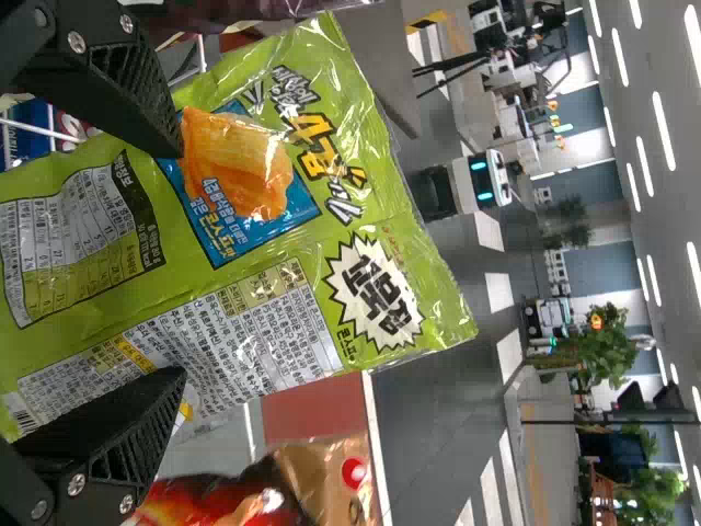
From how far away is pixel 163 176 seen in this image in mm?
162

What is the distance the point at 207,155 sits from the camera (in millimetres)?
154

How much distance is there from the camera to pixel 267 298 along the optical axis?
0.514 ft

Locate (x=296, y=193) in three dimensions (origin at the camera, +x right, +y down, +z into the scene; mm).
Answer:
(-22, -25, 161)

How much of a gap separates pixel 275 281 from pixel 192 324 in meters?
0.034

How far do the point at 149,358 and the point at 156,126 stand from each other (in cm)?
8.8

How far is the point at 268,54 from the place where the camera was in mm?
177

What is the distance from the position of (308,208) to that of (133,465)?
0.097 meters

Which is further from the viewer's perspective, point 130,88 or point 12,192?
point 12,192

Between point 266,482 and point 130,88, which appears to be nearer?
point 130,88

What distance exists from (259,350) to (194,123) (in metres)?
0.086

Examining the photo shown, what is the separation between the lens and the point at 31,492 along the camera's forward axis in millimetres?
78

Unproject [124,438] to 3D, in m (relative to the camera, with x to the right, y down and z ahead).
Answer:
(-0.059, 0.046, 0.110)

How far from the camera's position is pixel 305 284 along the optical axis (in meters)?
0.159

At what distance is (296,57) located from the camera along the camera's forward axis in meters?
0.177

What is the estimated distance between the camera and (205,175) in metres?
0.155

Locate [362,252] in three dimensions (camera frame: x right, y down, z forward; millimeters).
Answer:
(2, -3, 163)

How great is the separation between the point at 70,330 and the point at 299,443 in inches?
4.30

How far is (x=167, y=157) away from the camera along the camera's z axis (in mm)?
148

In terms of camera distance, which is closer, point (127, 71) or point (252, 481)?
point (127, 71)
